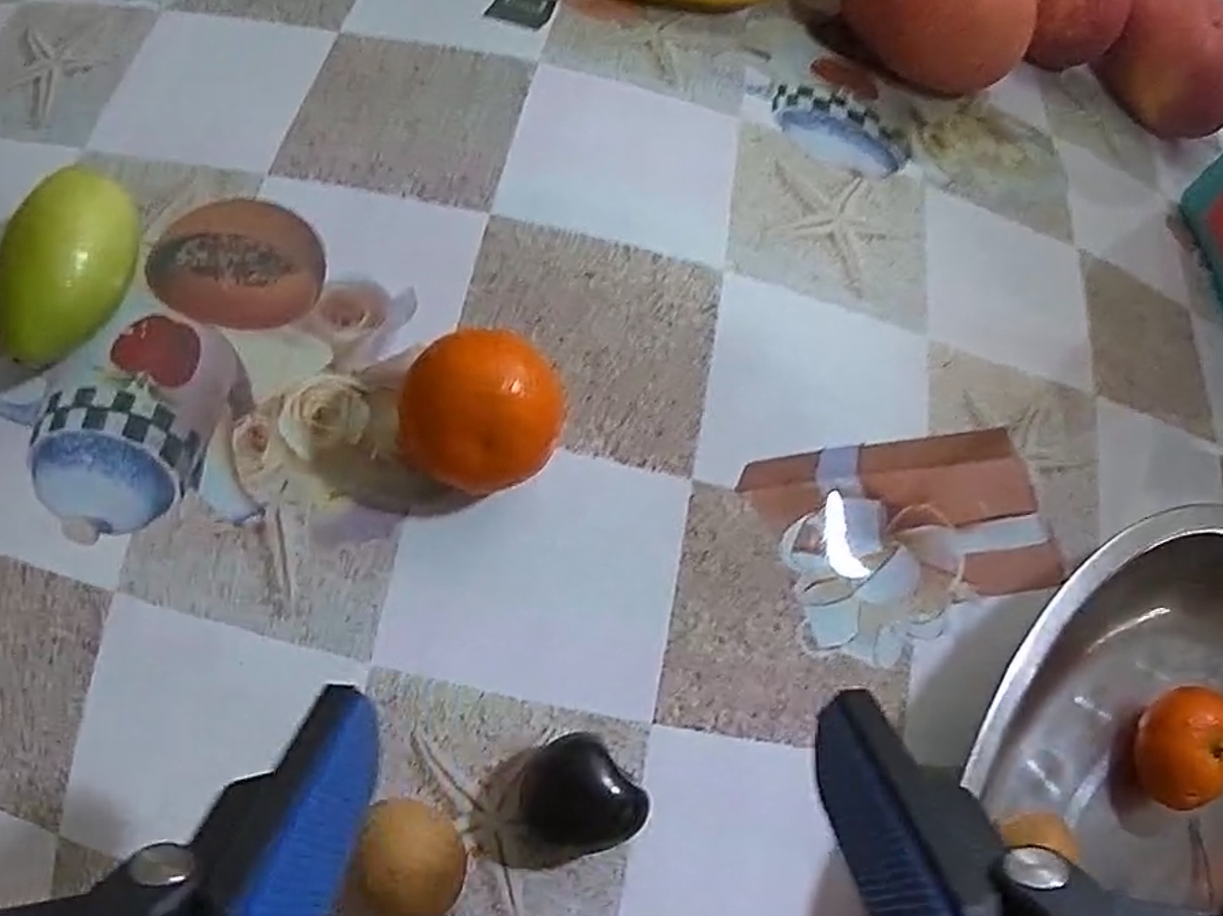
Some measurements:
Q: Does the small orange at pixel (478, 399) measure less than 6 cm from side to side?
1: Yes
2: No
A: 1
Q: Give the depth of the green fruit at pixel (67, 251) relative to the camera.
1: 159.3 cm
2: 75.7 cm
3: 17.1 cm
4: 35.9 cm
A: 3
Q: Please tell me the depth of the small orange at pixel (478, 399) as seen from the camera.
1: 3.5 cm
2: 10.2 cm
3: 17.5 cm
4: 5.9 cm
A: 3
